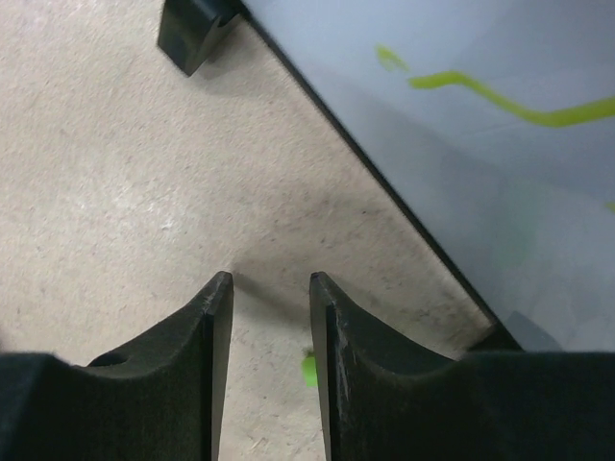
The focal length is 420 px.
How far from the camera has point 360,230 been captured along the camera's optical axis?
0.15 meters

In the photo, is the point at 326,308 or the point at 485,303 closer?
the point at 326,308

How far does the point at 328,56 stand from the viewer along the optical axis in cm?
13.1

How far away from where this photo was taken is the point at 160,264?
0.503ft

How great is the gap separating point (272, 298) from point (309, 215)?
36 mm

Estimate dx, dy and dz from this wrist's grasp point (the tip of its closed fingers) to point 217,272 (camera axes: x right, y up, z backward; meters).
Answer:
(-0.021, 0.013, -0.007)

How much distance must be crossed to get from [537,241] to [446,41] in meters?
0.07

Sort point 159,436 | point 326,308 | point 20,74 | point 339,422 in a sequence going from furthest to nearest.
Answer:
point 20,74 > point 326,308 > point 339,422 > point 159,436

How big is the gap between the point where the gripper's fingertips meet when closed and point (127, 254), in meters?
0.06

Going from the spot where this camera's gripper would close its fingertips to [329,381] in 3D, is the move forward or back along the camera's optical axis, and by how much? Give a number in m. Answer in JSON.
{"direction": "back", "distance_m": 0.047}

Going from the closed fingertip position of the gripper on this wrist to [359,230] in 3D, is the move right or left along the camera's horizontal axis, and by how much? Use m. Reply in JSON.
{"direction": "right", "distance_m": 0.031}

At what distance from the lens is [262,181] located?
0.14 metres

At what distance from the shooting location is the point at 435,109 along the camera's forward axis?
0.444 feet

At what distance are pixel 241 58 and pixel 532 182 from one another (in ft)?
0.33

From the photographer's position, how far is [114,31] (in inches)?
4.98

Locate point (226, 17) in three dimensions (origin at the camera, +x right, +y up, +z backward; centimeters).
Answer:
(-2.1, 5.4, -10.5)

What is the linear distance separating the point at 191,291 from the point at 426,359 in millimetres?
105

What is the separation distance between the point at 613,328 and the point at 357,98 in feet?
0.40

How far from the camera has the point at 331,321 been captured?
0.327 feet

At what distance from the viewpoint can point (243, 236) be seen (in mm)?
150

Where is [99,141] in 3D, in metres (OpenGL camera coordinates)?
(-0.072, 0.031, -0.138)

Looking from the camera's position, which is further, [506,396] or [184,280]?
[184,280]

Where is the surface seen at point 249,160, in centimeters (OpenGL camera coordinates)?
(-2.0, 2.3, -14.0)

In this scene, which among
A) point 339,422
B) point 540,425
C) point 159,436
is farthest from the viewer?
point 339,422

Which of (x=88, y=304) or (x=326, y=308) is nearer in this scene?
(x=326, y=308)

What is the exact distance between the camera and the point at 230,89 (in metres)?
0.13
